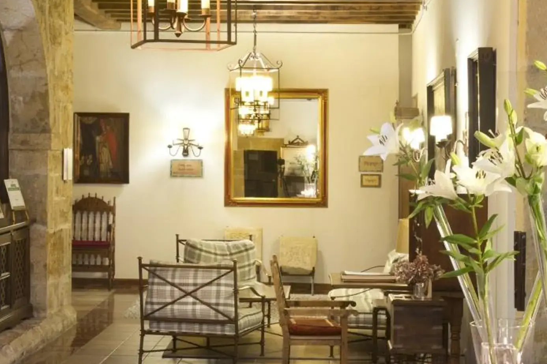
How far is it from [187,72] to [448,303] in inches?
298

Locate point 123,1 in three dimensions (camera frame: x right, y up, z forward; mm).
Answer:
(-1594, 1921, 11685)

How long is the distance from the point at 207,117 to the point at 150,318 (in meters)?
5.64

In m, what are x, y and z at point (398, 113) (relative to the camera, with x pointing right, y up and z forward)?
(1.36, 0.74, 12.03)

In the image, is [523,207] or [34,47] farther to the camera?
[34,47]

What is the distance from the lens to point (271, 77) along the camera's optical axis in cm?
1249

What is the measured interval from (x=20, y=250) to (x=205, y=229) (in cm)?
442

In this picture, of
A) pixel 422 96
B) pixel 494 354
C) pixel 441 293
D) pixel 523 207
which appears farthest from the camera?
pixel 422 96

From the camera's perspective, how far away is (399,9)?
12086 millimetres

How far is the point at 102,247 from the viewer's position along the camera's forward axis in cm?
1302

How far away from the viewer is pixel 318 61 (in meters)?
13.2

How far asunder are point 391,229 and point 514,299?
7228 millimetres

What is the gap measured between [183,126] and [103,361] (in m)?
5.44

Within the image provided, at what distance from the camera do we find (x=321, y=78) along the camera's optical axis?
43.4ft

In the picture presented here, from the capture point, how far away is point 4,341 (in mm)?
8053

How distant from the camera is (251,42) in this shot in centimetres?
1317

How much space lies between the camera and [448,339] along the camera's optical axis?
20.3 feet

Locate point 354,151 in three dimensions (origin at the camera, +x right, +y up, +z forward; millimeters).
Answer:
(969, 364, 13173)

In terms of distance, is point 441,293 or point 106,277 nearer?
point 441,293

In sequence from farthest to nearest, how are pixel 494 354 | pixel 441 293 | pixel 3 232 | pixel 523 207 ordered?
pixel 3 232 > pixel 441 293 > pixel 523 207 > pixel 494 354

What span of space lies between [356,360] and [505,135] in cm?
611

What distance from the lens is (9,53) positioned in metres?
9.23

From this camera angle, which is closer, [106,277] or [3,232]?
[3,232]
